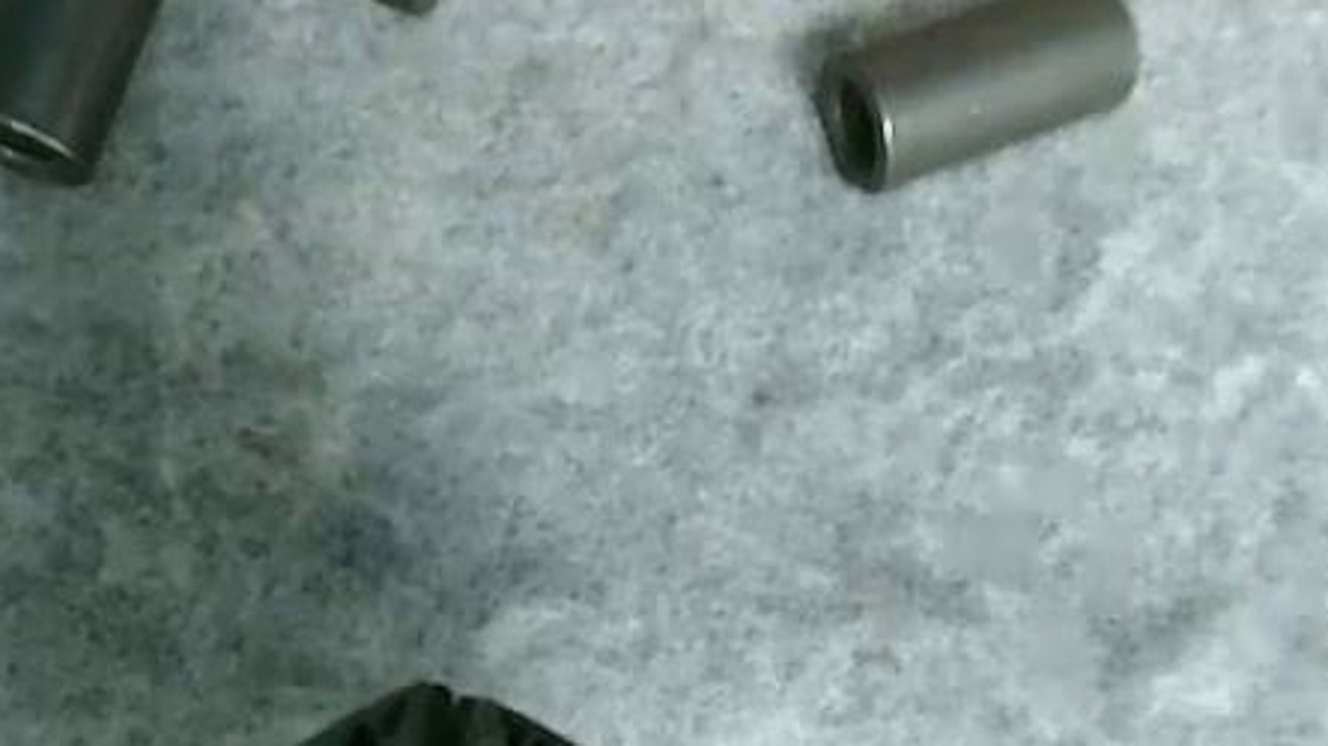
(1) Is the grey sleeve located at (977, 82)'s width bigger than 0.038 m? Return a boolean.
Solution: False
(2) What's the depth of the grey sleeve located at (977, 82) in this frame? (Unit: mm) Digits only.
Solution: 157
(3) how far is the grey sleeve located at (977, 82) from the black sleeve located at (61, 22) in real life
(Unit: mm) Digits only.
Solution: 105
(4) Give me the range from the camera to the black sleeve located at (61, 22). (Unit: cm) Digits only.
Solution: 15.2
